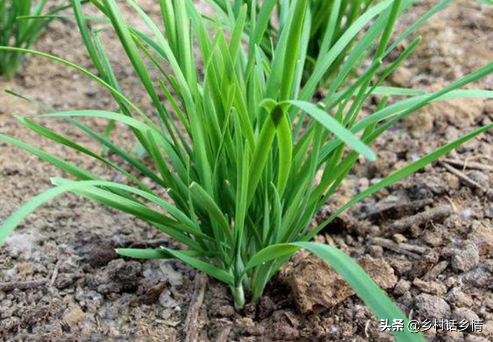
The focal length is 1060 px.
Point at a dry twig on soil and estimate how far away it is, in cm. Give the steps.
Location: (419, 219)
Opposite edges: (383, 232), (452, 208)
Size in the image = sqrt((452 - 383)**2 + (232 - 208)**2) = 73 px
Real size ~ 4.4 cm
Depth = focal length * real size / size in the image = 1060 * 4.4 / 73 = 63.9 cm
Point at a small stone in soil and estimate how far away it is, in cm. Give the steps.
Location: (431, 307)
Opposite edges: (415, 301), (449, 313)
Size in the image = sqrt((449 - 415)**2 + (313 - 301)**2) = 36 px
Real size ~ 2.0 cm
Depth = focal length * real size / size in the image = 1060 * 2.0 / 36 = 58.9 cm
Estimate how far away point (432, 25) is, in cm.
82.0
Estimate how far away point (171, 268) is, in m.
0.623
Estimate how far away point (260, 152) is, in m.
0.518
